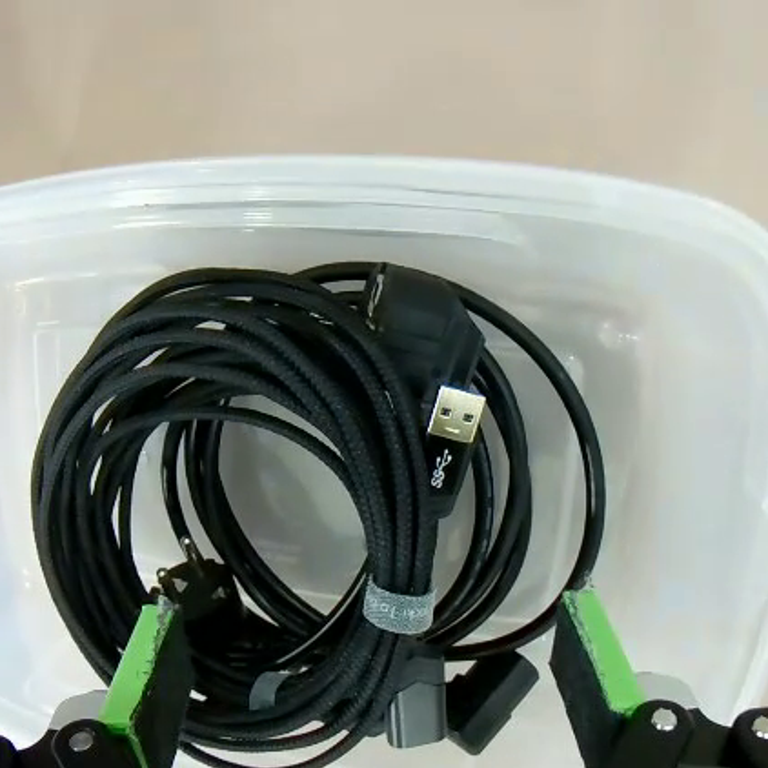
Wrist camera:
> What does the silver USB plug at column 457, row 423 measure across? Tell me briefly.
About 1.4cm, judging by the image.
